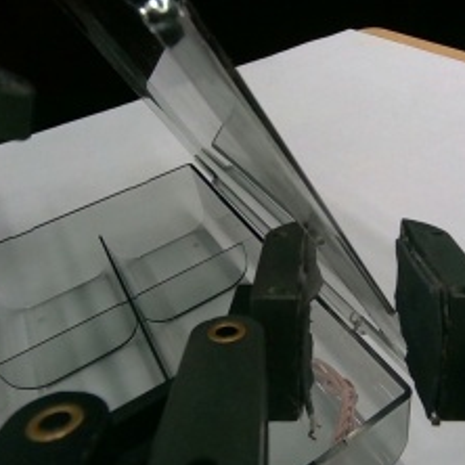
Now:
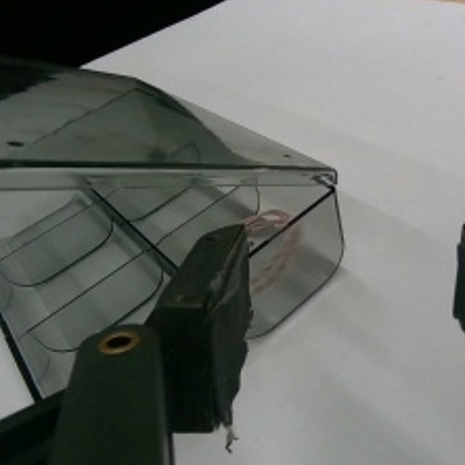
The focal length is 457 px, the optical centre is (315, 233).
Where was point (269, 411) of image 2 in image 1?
out of view
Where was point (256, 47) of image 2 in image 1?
[328, 109]
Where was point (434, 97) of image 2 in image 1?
out of view
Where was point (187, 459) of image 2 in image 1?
out of view
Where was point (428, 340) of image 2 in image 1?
out of view
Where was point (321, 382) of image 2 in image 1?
out of view
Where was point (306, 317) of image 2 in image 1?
out of view
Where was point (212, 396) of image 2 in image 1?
on the gripper
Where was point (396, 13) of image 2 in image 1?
out of view
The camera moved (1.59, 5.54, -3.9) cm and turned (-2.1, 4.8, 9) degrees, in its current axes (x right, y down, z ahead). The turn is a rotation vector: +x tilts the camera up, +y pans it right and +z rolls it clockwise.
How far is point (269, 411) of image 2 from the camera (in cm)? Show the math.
In image 1: out of view, so can't triangulate
Depth by eye ~ 16.7 cm
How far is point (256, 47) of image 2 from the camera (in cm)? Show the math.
In image 1: (328, 109)
Lens distortion: small
With the camera's turn undone = (328, 109) rotated by (2.1, -4.8, -9) degrees = (269, 93)
Parallax in y = 93 - 47 = 46 px
Pixels from centre = 93 - 233 = -140 px
Depth = (focal length * move down - pixels from centre * move ahead) / parallax = (457 * 5.54 - (-140) * (-3.9)) / 46 = (2531.78 - 546) / 46 = 1985.78 / 46 = 43.2 cm
